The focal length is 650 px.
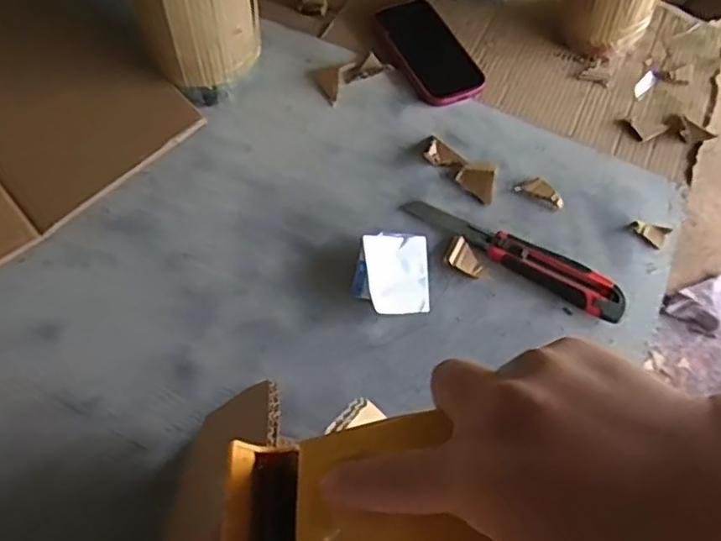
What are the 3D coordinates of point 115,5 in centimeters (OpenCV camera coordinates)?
(-27.6, -29.9, 73.1)

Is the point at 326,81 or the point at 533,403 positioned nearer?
the point at 533,403

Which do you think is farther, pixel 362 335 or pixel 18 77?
pixel 18 77

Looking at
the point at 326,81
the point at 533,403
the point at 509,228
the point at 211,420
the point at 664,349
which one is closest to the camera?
the point at 533,403

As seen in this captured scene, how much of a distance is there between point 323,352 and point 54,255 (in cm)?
27.4

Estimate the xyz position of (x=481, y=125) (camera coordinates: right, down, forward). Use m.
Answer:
(0.132, -0.159, 0.710)

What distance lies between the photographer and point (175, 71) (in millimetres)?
658

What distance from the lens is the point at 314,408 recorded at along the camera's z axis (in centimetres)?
56.3

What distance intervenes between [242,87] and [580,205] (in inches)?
14.91

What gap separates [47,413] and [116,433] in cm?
6.2

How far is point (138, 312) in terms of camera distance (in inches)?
23.53

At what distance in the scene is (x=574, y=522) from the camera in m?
0.180

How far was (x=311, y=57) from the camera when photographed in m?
0.742

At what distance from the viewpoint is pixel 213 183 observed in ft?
2.176

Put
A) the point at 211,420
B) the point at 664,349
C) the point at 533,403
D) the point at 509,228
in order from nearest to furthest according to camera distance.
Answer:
the point at 533,403, the point at 211,420, the point at 509,228, the point at 664,349

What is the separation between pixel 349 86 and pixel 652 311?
39.3cm

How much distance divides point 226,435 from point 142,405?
89 mm

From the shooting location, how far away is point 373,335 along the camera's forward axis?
591 millimetres

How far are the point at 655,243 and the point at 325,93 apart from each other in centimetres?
38.0

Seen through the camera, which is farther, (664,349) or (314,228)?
(664,349)

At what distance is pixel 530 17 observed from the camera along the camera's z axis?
78.7 cm

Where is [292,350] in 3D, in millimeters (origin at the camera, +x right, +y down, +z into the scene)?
(-61, 72, 583)

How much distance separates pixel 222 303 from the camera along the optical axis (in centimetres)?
60.3
